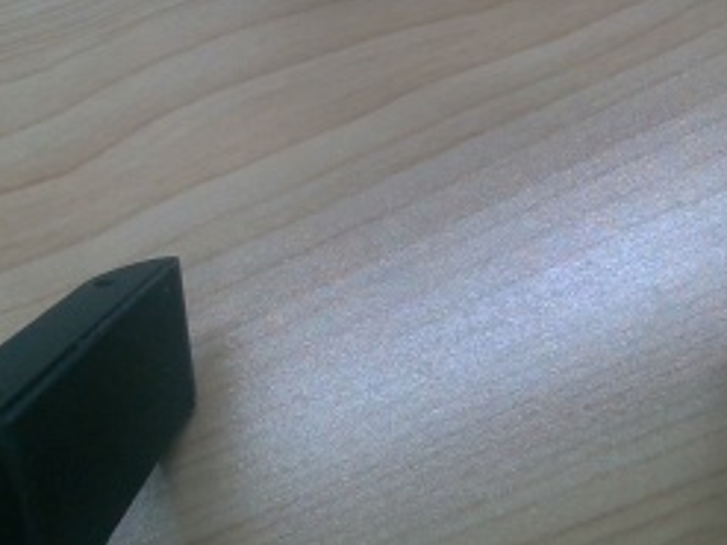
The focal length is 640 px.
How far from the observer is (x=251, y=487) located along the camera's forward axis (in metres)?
0.120

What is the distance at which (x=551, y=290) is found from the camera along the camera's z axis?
131 millimetres

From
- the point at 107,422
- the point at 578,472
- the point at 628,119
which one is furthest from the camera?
the point at 628,119

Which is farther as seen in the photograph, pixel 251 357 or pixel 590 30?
pixel 590 30

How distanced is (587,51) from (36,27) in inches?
5.90

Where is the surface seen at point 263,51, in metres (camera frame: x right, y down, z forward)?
(-0.026, -0.059, 0.170)

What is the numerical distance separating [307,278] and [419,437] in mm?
41

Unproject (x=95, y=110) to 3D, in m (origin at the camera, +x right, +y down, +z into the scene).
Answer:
(-0.067, -0.041, 0.166)

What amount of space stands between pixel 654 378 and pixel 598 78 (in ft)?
0.257

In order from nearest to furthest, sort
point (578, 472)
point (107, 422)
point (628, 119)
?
point (107, 422), point (578, 472), point (628, 119)

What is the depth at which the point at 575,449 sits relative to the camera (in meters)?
0.116

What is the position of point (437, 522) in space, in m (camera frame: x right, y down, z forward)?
(0.013, 0.044, 0.114)

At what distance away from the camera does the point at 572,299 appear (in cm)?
13.0

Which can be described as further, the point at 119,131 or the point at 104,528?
the point at 119,131

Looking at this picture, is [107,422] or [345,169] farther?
[345,169]

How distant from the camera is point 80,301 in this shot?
89 millimetres

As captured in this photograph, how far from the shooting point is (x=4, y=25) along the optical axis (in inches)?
7.21

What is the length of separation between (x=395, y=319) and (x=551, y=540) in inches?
1.98

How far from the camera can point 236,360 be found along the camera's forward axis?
0.123 metres

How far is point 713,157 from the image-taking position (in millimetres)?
141

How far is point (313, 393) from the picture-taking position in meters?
0.127

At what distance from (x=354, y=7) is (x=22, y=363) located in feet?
0.443

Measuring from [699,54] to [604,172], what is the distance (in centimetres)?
4.8
